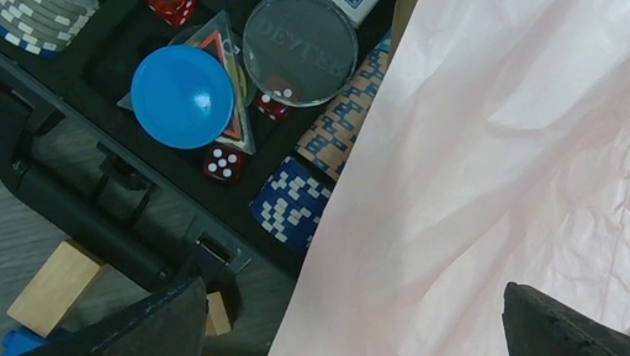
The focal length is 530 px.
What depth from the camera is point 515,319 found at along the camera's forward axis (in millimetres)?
130

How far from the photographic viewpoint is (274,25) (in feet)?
0.90

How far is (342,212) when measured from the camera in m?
0.20

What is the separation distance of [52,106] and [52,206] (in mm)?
60

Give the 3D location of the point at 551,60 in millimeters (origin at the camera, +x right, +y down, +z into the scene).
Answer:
(92, -45, 203)

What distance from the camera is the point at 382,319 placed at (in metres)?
0.25

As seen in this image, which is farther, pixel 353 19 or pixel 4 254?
pixel 4 254

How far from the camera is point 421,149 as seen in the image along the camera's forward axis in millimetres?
204

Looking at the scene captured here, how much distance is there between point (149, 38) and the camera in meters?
0.29

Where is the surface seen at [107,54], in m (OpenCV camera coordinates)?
(-0.103, -0.061, 0.283)

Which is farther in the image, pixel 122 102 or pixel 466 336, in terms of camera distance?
pixel 466 336

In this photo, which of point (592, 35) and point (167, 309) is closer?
point (167, 309)

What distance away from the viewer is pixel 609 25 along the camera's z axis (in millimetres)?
203

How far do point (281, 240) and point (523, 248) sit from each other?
161 mm

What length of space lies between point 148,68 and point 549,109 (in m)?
0.18

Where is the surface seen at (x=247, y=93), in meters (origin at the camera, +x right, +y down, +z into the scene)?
(-0.034, -0.044, 0.286)

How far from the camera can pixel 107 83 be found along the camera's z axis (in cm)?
28.2

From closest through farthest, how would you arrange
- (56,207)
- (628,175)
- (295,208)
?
(295,208) < (56,207) < (628,175)

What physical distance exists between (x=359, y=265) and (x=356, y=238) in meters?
0.02

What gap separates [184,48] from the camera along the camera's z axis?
10.50 inches

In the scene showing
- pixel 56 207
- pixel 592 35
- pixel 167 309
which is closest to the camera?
pixel 167 309

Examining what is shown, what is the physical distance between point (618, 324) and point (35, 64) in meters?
0.39

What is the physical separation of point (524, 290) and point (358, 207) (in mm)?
83
